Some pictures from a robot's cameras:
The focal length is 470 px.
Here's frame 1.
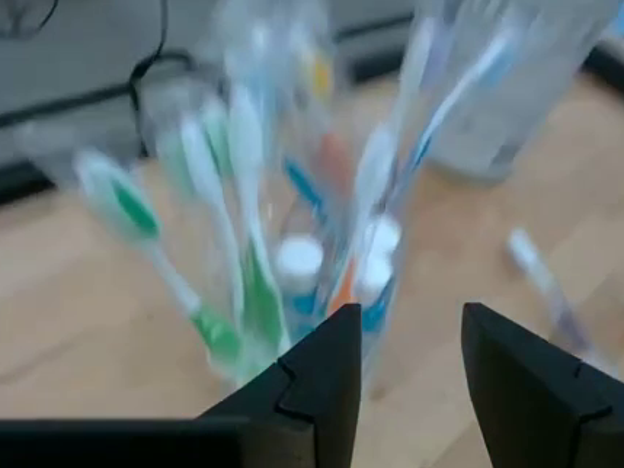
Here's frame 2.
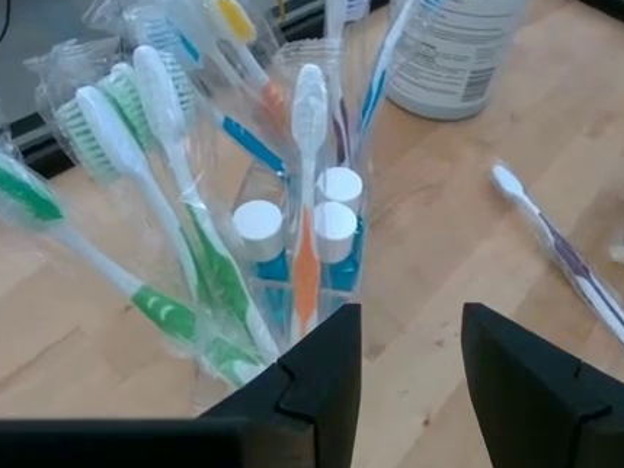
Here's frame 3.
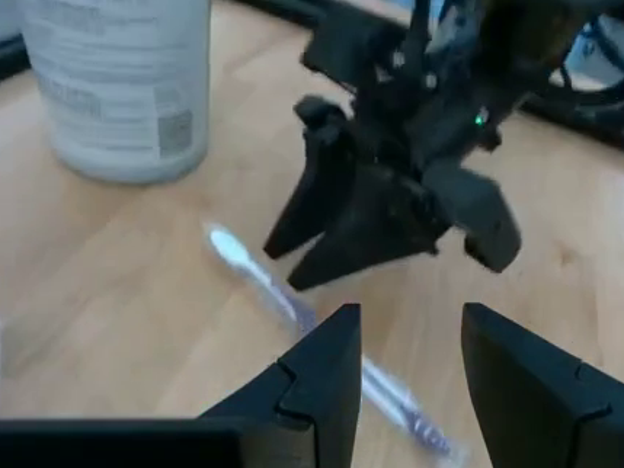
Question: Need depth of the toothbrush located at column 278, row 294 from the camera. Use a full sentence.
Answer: The camera sees the toothbrush located at column 278, row 294 at a depth of 27.9cm.

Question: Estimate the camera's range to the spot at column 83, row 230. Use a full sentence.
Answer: The spot at column 83, row 230 has a depth from the camera of 30.4cm.

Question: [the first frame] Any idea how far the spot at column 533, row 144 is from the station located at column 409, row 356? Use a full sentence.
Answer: The distance separating the spot at column 533, row 144 and the station located at column 409, row 356 is roughly 29.4cm.

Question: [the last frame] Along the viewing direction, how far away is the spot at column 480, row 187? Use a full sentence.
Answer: The spot at column 480, row 187 is at a depth of 19.0cm.

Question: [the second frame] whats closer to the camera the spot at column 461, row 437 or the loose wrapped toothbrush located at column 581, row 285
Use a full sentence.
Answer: Measured from the camera, the closer of the spot at column 461, row 437 and the loose wrapped toothbrush located at column 581, row 285 is the spot at column 461, row 437.

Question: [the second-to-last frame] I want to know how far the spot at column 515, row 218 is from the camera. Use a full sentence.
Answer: The camera depth at the spot at column 515, row 218 is 34.2cm.

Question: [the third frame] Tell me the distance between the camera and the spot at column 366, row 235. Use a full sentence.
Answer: The spot at column 366, row 235 is at a depth of 24.5cm.

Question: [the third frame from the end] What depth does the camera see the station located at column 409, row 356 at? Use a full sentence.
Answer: Measured from the camera, the station located at column 409, row 356 is 30.7cm away.

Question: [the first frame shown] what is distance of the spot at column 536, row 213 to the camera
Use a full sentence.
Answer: From the lens, the spot at column 536, row 213 is about 40.9cm away.

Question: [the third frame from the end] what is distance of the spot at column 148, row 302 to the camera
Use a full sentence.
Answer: Relative to the camera, the spot at column 148, row 302 sits at a depth of 30.8cm.

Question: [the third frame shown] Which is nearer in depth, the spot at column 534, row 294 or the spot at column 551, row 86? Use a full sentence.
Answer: Comparing the spot at column 534, row 294 and the spot at column 551, row 86, the smaller distance from the camera belongs to the spot at column 534, row 294.

